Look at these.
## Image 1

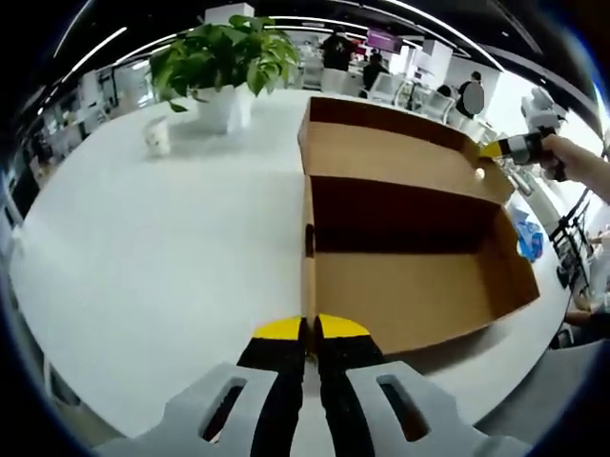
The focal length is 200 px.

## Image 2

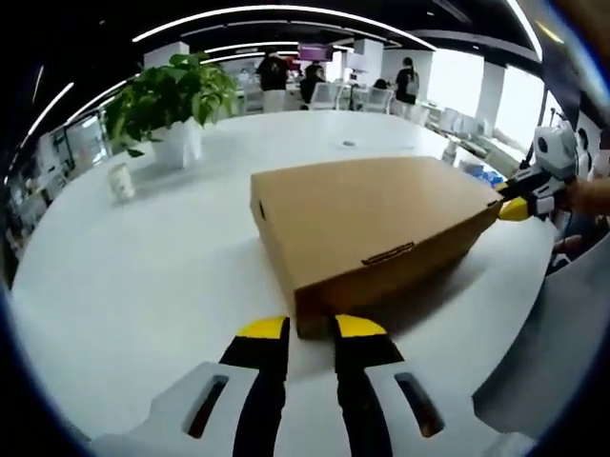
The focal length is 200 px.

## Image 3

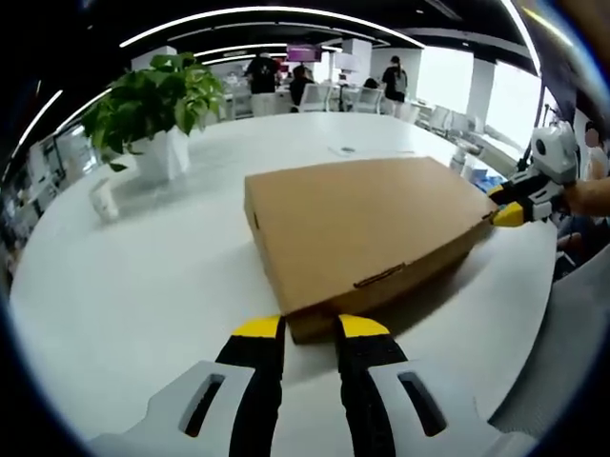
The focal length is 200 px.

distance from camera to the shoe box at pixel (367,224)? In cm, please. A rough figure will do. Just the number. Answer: 15
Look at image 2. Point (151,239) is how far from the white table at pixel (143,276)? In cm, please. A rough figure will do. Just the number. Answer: 8
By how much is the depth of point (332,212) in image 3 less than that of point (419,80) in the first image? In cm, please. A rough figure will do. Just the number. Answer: 239
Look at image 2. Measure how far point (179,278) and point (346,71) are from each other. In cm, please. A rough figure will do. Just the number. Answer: 419
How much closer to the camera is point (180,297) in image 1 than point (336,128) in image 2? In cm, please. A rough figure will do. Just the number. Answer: 51
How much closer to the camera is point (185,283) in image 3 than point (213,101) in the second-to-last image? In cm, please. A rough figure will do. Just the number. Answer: 16
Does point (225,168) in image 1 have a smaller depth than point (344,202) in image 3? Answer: No.
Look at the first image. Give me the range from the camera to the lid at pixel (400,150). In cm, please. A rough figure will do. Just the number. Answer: 25
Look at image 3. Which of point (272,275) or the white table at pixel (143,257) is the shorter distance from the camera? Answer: point (272,275)
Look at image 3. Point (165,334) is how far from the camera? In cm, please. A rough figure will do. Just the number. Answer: 15
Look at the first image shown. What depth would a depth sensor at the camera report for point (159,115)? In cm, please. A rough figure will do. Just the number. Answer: 56
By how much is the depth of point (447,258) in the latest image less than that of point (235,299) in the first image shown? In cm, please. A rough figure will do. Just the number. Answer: 4
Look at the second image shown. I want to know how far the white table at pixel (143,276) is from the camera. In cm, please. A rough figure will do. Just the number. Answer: 20
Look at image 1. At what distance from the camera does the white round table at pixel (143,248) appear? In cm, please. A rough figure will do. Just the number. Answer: 21
